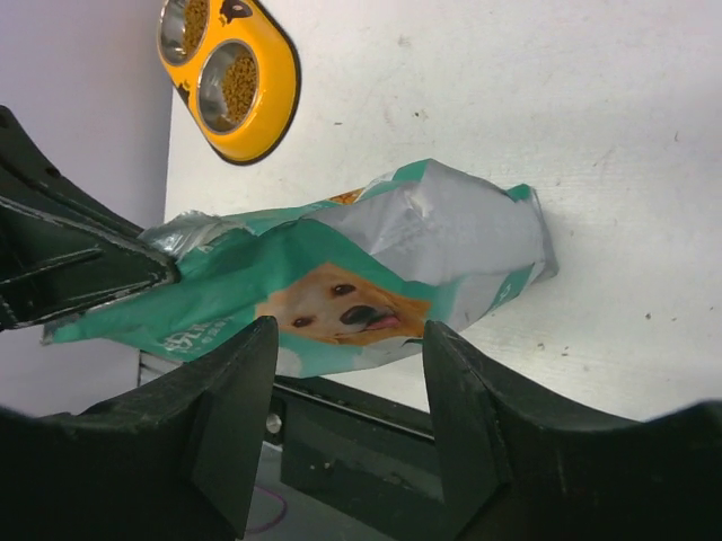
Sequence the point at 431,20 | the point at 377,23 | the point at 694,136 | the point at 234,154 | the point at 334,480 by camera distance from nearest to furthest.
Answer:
the point at 694,136, the point at 431,20, the point at 377,23, the point at 334,480, the point at 234,154

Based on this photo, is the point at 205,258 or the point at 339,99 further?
the point at 339,99

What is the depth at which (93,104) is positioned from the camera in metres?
0.752

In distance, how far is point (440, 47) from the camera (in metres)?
0.511

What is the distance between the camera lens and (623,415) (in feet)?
1.343

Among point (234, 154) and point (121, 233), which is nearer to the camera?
point (121, 233)

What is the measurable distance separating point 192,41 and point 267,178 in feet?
0.920

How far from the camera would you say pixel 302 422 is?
0.633m

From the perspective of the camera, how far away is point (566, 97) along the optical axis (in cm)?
43.4

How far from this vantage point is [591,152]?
0.422m

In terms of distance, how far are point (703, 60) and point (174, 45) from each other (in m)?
0.751

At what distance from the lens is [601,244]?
418mm

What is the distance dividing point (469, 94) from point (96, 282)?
1.393 feet

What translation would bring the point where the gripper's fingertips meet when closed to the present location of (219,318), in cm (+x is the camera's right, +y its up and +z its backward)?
(-7.6, -0.9, -10.2)

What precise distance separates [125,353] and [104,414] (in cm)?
89.5

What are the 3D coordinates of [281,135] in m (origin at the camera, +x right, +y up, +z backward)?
(-0.114, 0.197, -0.654)

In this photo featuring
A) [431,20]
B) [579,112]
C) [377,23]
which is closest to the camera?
[579,112]

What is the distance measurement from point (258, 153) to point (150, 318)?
47.1 cm

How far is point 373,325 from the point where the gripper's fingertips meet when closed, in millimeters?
138

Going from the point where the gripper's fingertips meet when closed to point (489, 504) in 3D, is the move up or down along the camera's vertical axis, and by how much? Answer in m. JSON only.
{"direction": "down", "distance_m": 0.022}

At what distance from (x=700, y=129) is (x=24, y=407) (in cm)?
96.6

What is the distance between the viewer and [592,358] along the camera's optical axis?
0.423 metres

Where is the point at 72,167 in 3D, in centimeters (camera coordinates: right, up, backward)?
(-47.9, 17.0, -73.7)

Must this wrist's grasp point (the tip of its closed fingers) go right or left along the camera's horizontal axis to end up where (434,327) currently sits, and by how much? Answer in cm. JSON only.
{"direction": "right", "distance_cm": 2.5}

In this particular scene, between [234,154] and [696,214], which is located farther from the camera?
[234,154]

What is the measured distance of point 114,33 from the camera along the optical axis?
2.518ft

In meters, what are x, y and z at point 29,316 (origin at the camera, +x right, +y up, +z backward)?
(-0.162, -0.023, -0.216)
